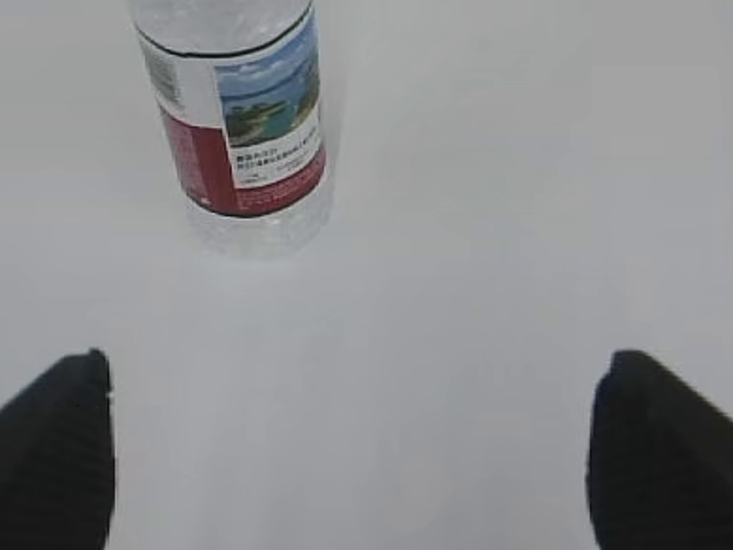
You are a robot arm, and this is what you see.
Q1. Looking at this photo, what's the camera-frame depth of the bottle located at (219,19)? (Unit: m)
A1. 0.283 m or so.

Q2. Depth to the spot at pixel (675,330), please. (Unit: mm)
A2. Maybe 375 mm.

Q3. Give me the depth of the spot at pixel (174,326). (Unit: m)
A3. About 0.376 m.

